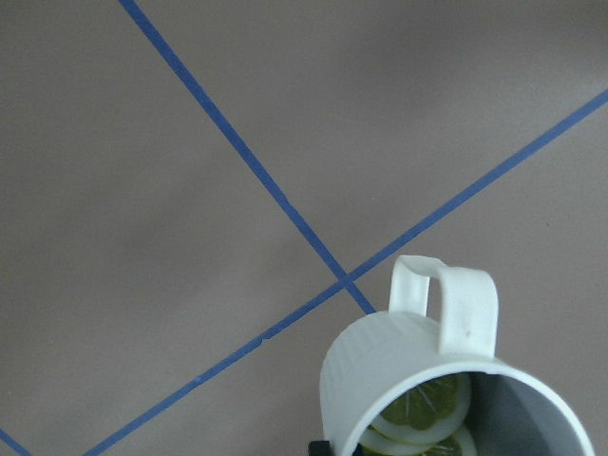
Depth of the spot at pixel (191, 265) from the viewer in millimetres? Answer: 416 millimetres
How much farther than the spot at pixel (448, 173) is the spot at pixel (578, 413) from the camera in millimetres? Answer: 82 millimetres
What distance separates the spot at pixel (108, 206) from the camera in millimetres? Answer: 397 millimetres
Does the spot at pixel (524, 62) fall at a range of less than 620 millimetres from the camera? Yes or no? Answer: Yes
